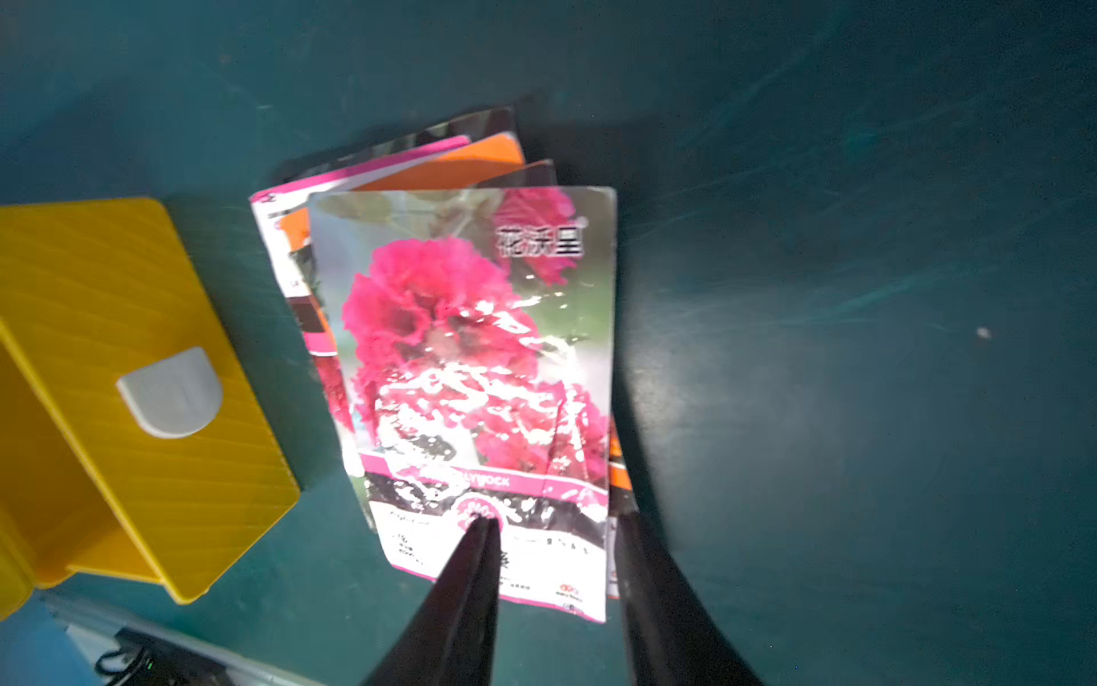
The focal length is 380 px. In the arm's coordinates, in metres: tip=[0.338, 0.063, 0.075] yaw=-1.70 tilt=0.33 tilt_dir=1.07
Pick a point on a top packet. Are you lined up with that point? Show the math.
Top packet: at (476, 369)
Where the gripper would land: (603, 434)
Offset right in the image ≈ -0.048 m
Offset up in the image ≈ 0.019 m
Image right, in the arm's axes = (cos(yaw), sin(yaw)) = (cos(-1.70), sin(-1.70)) = (-0.129, -0.992)
Image up, in the arm's axes = (-sin(yaw), cos(yaw)) = (0.992, -0.129)
Move = offset right × image right + offset up × image up = -0.048 × (-0.129, -0.992) + 0.019 × (0.992, -0.129) = (0.025, 0.045) m
Goal = tip + move = (0.338, 0.063) + (0.025, 0.045) = (0.363, 0.108) m
Distance to move = √(0.025² + 0.045²) = 0.051 m
Lined up (within 0.02 m)? 0.051 ≥ 0.02, so no
